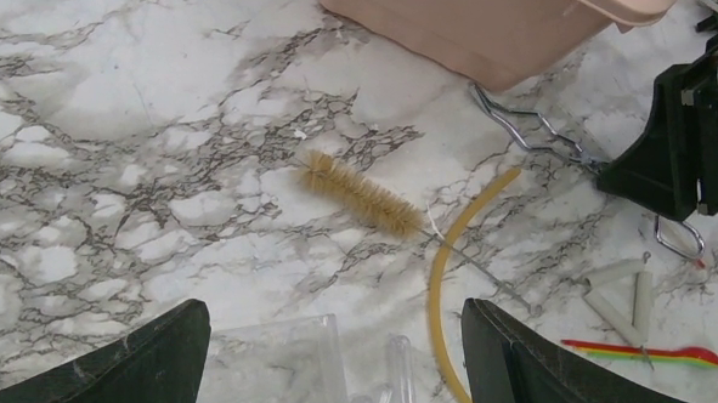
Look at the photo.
Operator: As the camera sees it, on which side, right or left, is the long tan rubber tube seen at column 499, row 183 free to be touched without a sideways swipe also catching the bristle brush seen at column 331, row 179?
Robot: Right
Operator: If a scanner read the photo column by column starting from the right, which would it reach first: the bristle brush seen at column 331, row 179 or the long tan rubber tube seen at column 499, row 183?
Robot: The long tan rubber tube
